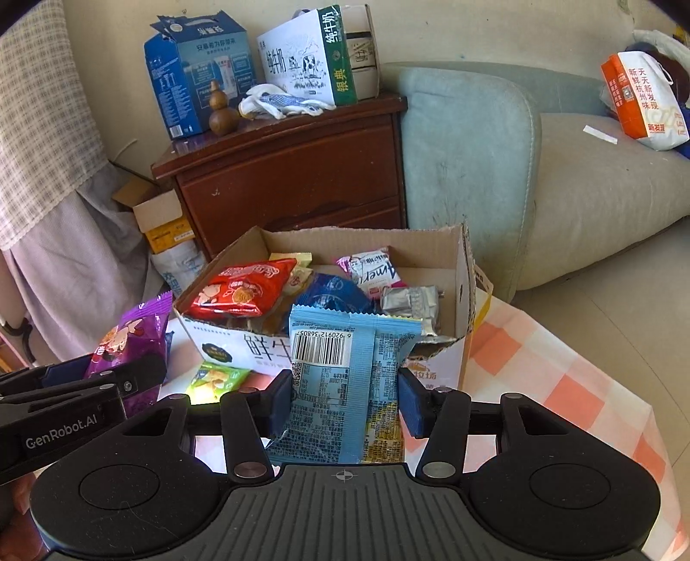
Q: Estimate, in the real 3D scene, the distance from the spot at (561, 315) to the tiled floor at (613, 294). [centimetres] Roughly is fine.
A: 23 centimeters
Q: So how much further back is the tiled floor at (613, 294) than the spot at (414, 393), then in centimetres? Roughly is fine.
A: 59 centimeters
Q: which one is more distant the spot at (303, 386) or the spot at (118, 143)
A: the spot at (118, 143)
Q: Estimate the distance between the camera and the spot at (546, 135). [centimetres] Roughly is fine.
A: 64 centimeters
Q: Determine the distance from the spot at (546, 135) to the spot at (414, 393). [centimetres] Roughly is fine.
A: 87 centimeters
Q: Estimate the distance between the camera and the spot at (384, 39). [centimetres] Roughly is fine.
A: 73 centimeters
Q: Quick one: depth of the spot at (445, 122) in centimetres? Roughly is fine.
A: 44 centimeters
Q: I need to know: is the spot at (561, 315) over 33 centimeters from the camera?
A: yes
